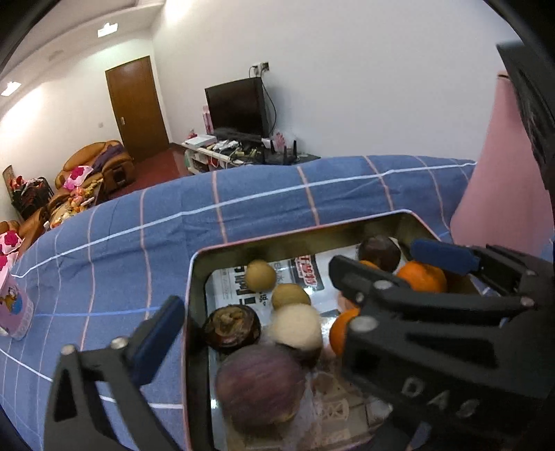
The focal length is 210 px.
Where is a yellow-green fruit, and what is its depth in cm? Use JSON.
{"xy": [261, 274], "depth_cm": 16.2}
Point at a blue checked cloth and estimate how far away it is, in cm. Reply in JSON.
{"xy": [99, 273], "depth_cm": 18.7}
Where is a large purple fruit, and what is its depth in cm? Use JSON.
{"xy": [259, 382], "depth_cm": 8.1}
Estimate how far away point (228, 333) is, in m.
0.126
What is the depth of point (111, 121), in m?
2.567
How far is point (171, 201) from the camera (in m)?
0.203
